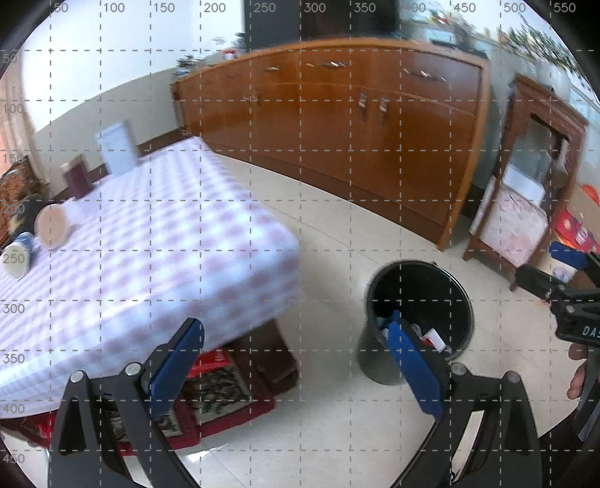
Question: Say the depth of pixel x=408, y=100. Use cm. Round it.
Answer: 58

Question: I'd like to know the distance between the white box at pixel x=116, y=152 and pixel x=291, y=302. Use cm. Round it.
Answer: 52

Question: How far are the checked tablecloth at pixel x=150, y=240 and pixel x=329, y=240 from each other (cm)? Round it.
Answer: 74

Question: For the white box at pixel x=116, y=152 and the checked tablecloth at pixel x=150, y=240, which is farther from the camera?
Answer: white box

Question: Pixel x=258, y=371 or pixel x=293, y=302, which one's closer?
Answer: pixel x=293, y=302

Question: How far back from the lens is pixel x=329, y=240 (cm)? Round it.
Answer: 88

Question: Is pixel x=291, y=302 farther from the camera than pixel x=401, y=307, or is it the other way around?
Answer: pixel x=401, y=307

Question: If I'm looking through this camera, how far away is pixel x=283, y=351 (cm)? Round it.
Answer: 40

